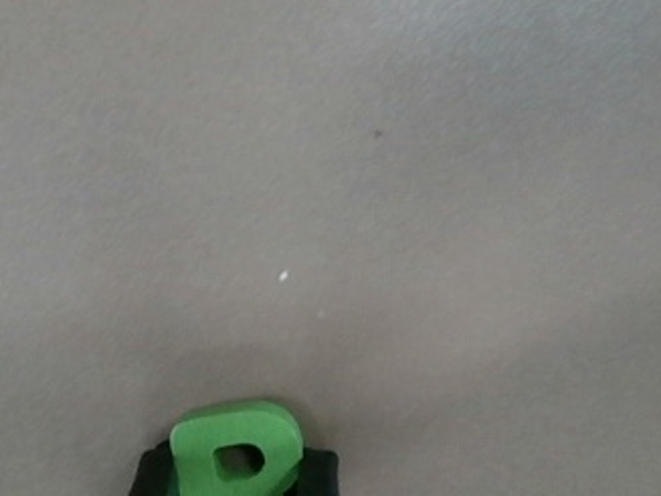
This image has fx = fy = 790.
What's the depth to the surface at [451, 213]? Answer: Around 16.0 centimeters
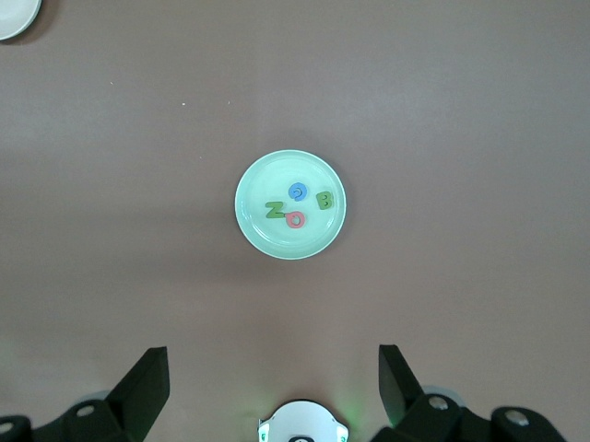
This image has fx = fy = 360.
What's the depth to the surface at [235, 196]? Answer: Around 66.3 centimeters
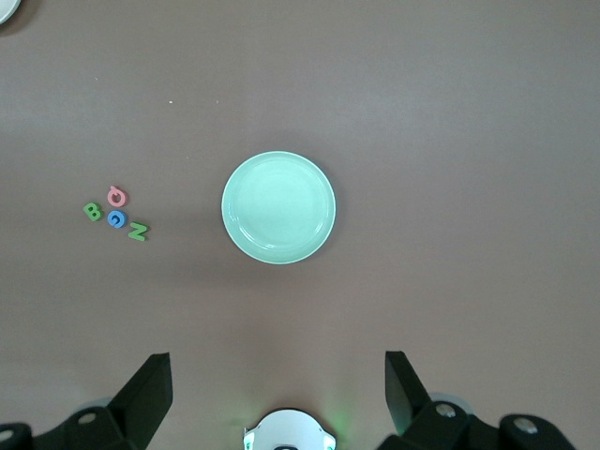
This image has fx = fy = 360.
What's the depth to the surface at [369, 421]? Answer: Around 73.4 centimeters
